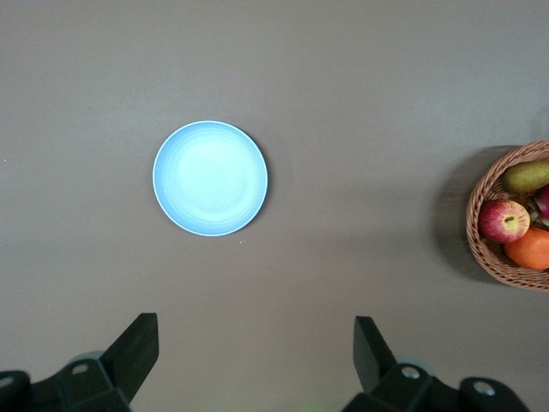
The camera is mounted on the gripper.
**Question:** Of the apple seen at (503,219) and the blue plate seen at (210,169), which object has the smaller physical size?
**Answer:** The apple.

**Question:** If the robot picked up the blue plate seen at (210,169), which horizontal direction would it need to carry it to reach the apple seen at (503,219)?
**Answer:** Right.

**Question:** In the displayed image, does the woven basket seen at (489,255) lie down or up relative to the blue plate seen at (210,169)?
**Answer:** Down.

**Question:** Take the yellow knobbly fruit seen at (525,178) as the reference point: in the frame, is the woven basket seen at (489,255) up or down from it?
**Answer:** Down.

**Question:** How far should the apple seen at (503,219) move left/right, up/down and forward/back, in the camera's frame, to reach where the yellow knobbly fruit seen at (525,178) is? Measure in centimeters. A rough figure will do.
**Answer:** 3 centimetres to the right, then 6 centimetres up, then 1 centimetre back.

